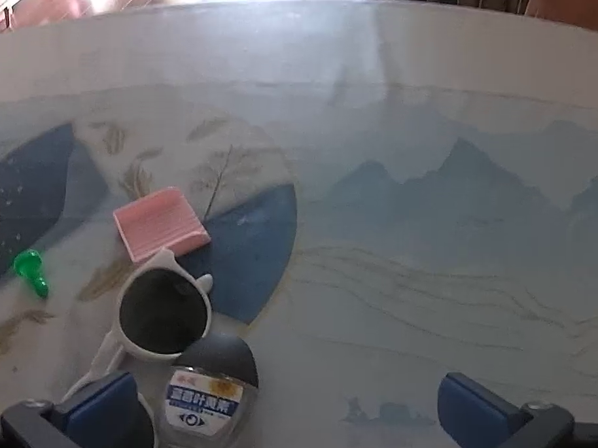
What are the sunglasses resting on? The patterned tablecloth.
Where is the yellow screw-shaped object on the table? It's green, not yellow, and at the left.
The small dark-capped bottle seen at 209,399 and the pink ribbed block seen at 160,224: distance? roughly 10.9 centimetres
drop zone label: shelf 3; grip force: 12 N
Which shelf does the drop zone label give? The drop zone label gives shelf 3.
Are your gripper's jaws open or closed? They are open.
